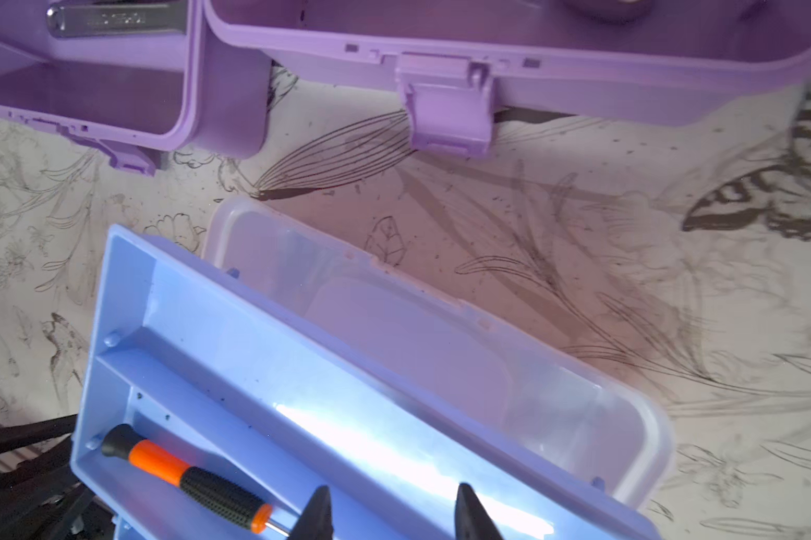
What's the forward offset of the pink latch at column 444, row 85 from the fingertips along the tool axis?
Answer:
Moving straight along its axis, the tool tip reaches the level of the pink latch at column 444, row 85 after 13.0 cm.
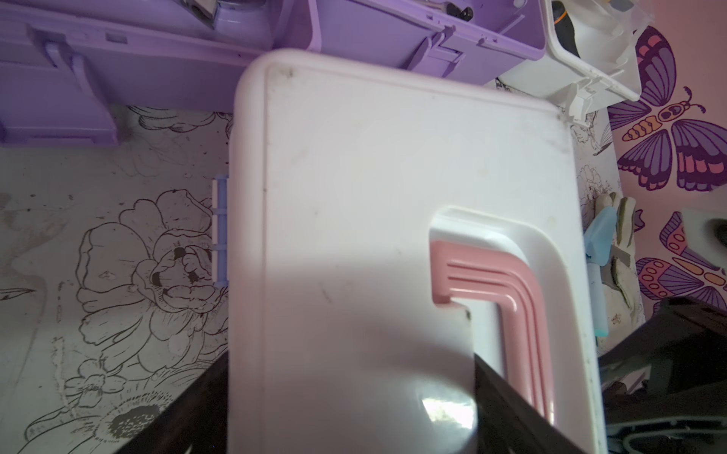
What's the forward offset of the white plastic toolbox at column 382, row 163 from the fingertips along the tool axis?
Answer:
Moving straight along its axis, the tool tip reaches the level of the white plastic toolbox at column 382, row 163 after 1.9 cm.
